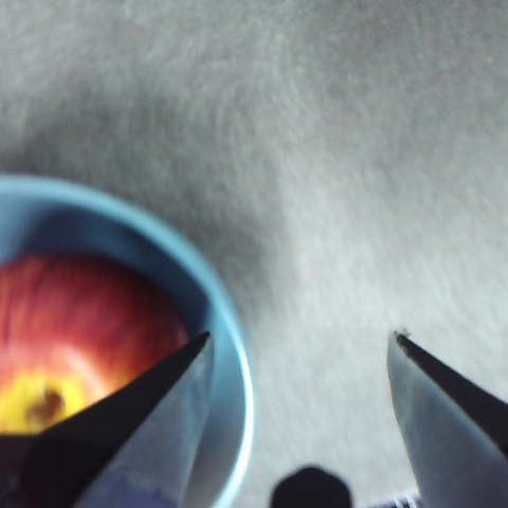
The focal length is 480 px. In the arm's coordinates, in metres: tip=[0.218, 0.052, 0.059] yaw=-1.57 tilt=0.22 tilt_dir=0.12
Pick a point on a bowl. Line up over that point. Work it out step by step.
Bowl: pixel (227, 349)
Where the gripper would land: (307, 297)
Gap right in the image ~ -0.026 m
Gap up in the image ~ -0.010 m
Image right, in the arm's axes = (cos(yaw), sin(yaw)) = (cos(-1.57), sin(-1.57)) = (0.001, -1.000)
Image up, in the arm's axes = (-sin(yaw), cos(yaw)) = (1.000, 0.001)
Move = gap right * image right + gap up * image up = -0.026 * (0.001, -1.000) + (-0.010) * (1.000, 0.001) = (-0.010, 0.026) m
Goal = tip + move = (0.218, 0.052) + (-0.010, 0.026) = (0.208, 0.078) m
Length of the move = sqrt((-0.010)**2 + 0.026**2) = 0.028 m
Lined up already (within 0.02 m)? 0.028 >= 0.02, so no
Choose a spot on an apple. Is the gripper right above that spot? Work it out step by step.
Apple: pixel (54, 338)
Where the gripper would land: (307, 297)
Gap right in the image ~ -0.065 m
Gap up in the image ~ 0.004 m
Image right, in the arm's axes = (cos(yaw), sin(yaw)) = (cos(-1.57), sin(-1.57)) = (0.001, -1.000)
Image up, in the arm's axes = (-sin(yaw), cos(yaw)) = (1.000, 0.001)
Move = gap right * image right + gap up * image up = -0.065 * (0.001, -1.000) + 0.004 * (1.000, 0.001) = (0.004, 0.065) m
Goal = tip + move = (0.218, 0.052) + (0.004, 0.065) = (0.222, 0.117) m
Length of the move = sqrt(0.004**2 + 0.065**2) = 0.065 m
Lined up (within 0.02 m)? 0.065 >= 0.02, so no
